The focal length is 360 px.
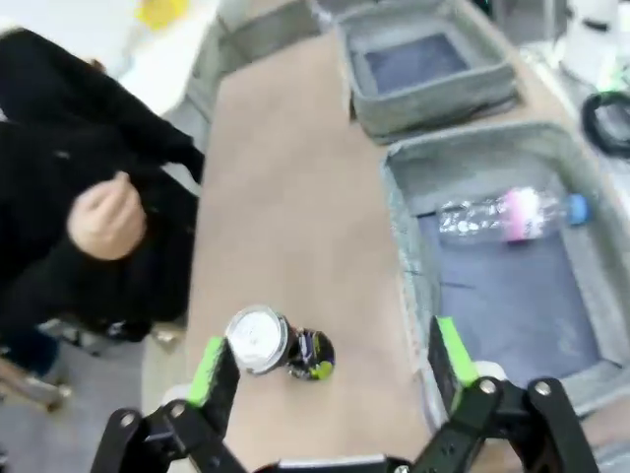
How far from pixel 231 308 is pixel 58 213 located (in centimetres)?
29.9

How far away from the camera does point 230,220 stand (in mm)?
534

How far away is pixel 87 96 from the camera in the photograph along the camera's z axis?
49.5 cm

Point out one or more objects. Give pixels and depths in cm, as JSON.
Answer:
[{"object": "Pepsi can", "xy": [281, 345], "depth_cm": 27.5}]

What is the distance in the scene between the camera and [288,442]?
1.139 feet

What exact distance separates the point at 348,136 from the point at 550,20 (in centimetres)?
186.6

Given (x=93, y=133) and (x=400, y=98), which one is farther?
(x=93, y=133)

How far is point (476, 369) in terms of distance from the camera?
10.3 cm

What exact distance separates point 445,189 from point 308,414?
29.4 cm

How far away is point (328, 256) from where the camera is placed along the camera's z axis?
440 mm

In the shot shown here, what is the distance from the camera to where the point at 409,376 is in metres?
0.336

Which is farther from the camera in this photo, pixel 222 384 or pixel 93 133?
pixel 93 133

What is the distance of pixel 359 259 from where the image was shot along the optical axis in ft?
1.384

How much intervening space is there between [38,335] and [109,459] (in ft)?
8.385

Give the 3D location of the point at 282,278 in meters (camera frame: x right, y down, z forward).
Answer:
(-0.042, 0.046, 0.450)

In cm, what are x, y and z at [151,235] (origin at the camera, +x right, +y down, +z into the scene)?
(-28.4, -1.2, 57.6)

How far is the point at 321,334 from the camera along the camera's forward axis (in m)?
0.371

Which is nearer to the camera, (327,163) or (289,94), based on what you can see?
(327,163)
